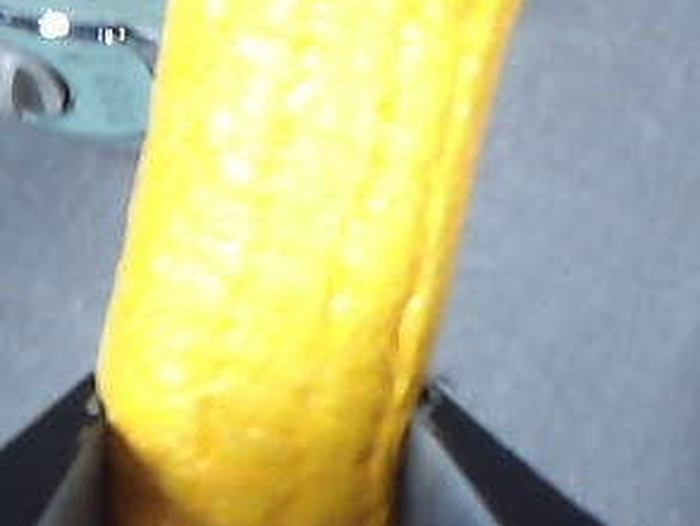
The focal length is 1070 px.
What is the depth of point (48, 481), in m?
0.10
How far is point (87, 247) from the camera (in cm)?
48.6
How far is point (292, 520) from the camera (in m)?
0.11
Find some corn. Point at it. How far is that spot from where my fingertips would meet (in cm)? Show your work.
Where the fingertips would meet: at (266, 403), depth ≈ 13.4 cm
Corn: at (335, 77), depth ≈ 10.6 cm
Forward = object depth - fingertip depth = 10.6 - 13.4 = -2.8 cm
Right of the fingertips ≈ 0.7 cm
Down from the fingertips ≈ -3.8 cm
Distance = √(forward² + right² + down²) = √((-2.8)² + 0.7² + (-3.8)²) = 4.8 cm
